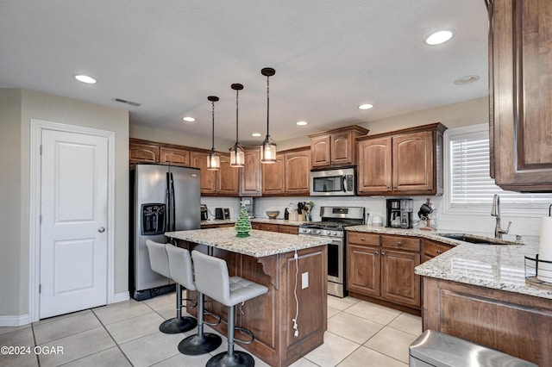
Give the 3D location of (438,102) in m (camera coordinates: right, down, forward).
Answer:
(2.03, -1.02, 3.51)

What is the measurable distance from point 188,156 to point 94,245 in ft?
6.76

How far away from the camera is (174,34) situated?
206 centimetres

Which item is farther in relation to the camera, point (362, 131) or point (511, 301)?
point (362, 131)

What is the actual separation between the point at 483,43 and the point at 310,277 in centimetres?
234

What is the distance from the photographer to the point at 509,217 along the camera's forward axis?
10.3 feet

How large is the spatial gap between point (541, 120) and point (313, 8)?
1365mm

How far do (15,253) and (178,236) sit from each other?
1.79 m

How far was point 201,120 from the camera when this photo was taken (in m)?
4.31

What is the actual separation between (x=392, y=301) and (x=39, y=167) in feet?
14.5

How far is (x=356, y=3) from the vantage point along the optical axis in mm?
1723

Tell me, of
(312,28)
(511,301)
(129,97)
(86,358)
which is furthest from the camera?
(129,97)

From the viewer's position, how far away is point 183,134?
522 centimetres

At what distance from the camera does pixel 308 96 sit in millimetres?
3295

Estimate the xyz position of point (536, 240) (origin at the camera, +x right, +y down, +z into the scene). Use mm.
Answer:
(2510, 554, 2707)

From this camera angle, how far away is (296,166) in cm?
511

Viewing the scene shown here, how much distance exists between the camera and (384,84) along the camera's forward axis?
2973 millimetres

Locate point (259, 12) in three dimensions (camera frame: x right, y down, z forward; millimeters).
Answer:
(-109, -1108, 1815)

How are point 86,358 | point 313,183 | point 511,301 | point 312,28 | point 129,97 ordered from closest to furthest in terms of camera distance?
point 511,301 → point 312,28 → point 86,358 → point 129,97 → point 313,183

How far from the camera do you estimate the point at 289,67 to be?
2.58m

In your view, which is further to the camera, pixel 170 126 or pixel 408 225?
pixel 170 126

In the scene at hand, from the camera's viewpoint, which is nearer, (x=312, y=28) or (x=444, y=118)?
(x=312, y=28)

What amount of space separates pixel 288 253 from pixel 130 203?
2755 mm
